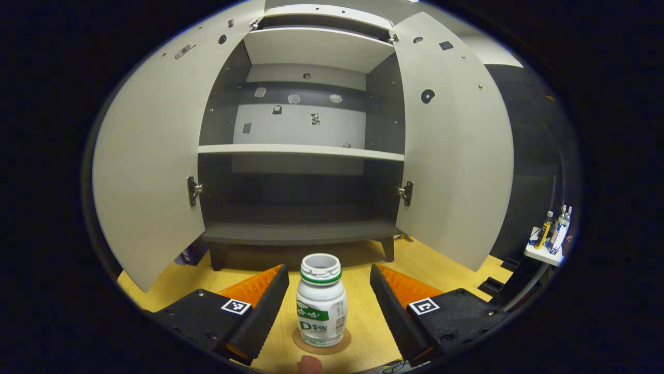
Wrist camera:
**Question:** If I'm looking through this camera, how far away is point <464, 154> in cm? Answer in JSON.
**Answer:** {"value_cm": 20.4}

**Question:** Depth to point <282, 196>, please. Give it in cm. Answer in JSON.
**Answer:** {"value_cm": 54.1}

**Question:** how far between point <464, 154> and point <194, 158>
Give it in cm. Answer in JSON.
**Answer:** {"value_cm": 48.3}

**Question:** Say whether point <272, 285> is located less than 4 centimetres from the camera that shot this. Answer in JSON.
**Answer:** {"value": false}

